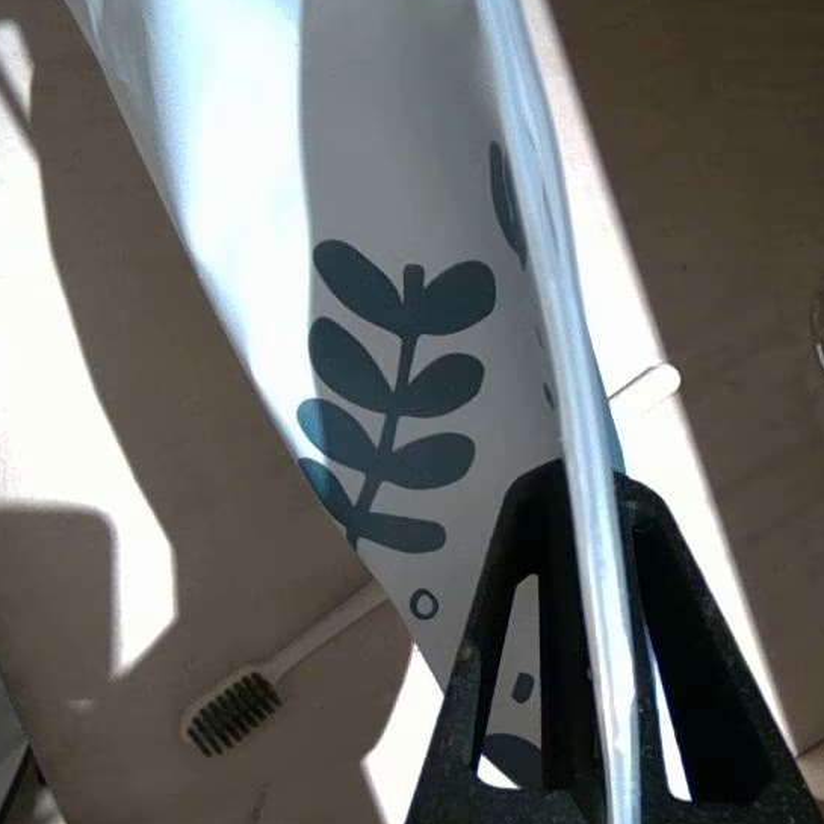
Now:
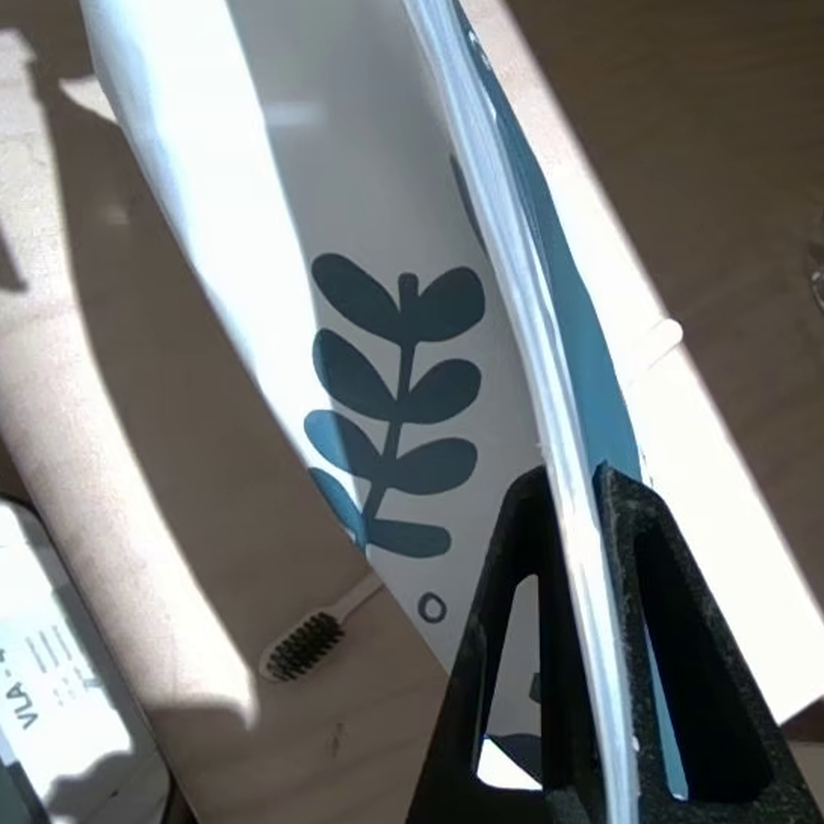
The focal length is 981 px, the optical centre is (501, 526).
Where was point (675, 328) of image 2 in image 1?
[672, 375]
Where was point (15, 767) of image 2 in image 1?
out of view
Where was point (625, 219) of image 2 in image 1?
[634, 242]
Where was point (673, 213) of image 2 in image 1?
[685, 241]
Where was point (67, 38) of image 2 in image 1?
out of view
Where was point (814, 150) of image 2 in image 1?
out of view
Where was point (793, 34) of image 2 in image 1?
out of view
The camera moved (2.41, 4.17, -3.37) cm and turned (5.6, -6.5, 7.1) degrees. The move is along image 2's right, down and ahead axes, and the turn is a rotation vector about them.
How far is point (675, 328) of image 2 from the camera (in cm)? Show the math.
Match in image 1: (672, 375)
Lens distortion: small
Without the rotation = (672, 375) rotated by (-5.6, 6.5, -7.1) degrees = (772, 442)
Parallax in y = 442 - 328 = 114 px
Pixels from centre = 442 - 526 = -84 px
Depth = (focal length * move down - pixels from centre * move ahead) / parallax = (981 * 4.17 - (-84) * (-3.37)) / 114 = (4090.77 - 283.08) / 114 = 3807.69 / 114 = 33.4 cm
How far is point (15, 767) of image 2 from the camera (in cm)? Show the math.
Match in image 1: out of view, so can't triangulate
Depth by eye: about 70.0 cm
